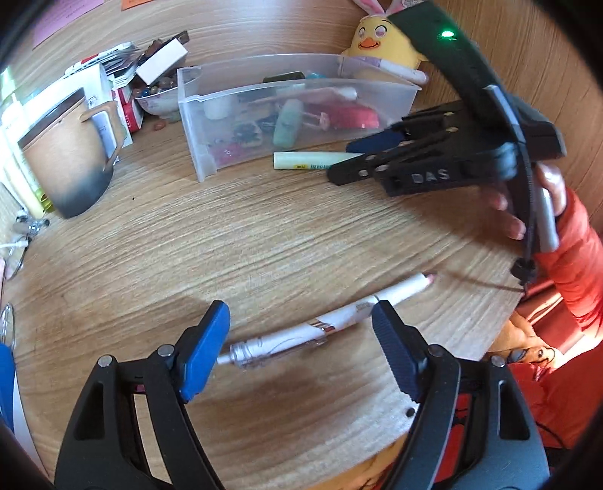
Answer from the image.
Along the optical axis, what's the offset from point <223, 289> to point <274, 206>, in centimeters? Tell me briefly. Measured from the camera, point <274, 206> sits behind point <223, 289> by 4.1 cm.
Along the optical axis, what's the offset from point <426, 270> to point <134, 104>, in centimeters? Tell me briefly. Measured from the camera, point <134, 104> sits behind point <426, 270> by 6.2 cm.
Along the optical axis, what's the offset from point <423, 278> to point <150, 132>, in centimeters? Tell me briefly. Measured from the camera, point <150, 132> sits behind point <423, 278> by 11.1 cm.
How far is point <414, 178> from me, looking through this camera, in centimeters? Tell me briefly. Seen from the camera, point <414, 178> lies at a depth of 11.3 cm.
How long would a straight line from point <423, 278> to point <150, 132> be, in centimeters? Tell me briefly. A string stretched from point <423, 278> to point <150, 132> would measure 36.3 cm.
